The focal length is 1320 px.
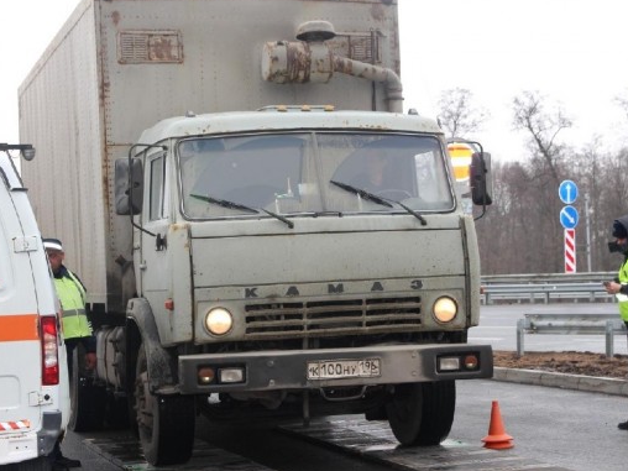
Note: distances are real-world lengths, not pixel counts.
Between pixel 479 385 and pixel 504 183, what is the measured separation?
49.7m

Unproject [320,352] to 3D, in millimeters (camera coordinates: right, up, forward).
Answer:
(48, -819, 9228)

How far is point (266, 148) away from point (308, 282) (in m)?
1.13

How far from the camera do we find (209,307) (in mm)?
9241

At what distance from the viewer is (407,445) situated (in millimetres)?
10792

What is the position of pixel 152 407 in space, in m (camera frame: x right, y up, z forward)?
(-1.22, -1.30, 10.04)

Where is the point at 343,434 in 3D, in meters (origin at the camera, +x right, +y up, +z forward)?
(0.26, -1.78, 11.82)

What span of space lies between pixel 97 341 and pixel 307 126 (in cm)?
395

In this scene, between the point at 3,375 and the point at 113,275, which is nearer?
the point at 3,375

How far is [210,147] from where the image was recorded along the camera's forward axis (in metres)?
9.79

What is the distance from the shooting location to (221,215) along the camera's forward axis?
9.48m

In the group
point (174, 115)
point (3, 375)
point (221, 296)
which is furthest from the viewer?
point (174, 115)

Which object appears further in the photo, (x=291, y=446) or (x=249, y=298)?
(x=291, y=446)

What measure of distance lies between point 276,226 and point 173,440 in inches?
74.4

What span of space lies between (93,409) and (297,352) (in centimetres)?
450

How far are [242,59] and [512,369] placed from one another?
300 inches

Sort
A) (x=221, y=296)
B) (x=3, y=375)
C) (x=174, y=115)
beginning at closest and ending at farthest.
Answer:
1. (x=3, y=375)
2. (x=221, y=296)
3. (x=174, y=115)

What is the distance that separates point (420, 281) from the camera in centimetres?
948

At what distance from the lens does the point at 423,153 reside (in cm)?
1006

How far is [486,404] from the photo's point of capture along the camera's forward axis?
1446 centimetres

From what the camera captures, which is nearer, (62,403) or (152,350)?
(62,403)

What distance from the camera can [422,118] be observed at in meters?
10.3

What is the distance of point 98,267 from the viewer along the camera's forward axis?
11.7 metres
